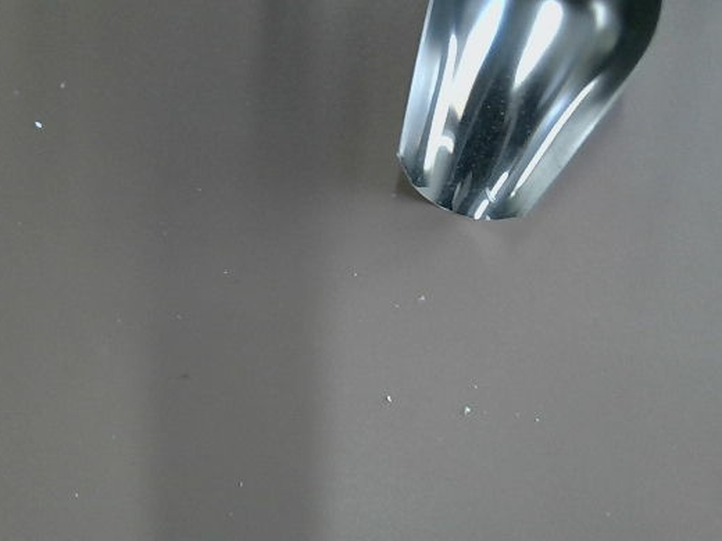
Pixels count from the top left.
- Compute the depth of point (200, 354) in camera coordinates.
- 338 millimeters
- What's the range from the camera to point (114, 81)?
- 331 millimeters
- Point (252, 341) is how far from the camera?
- 336 millimeters
- depth from camera for point (617, 340)
- 322 millimeters
- If I'm looking through this camera, how far away is point (378, 25)?
- 320 millimeters
- Compute the depth of point (84, 74) in camera coordinates.
- 332 millimeters
- How far does point (84, 74) sit from point (114, 81)?
- 16 millimeters
- For the log: distance between point (378, 25) and point (678, 391)?
- 240 millimeters
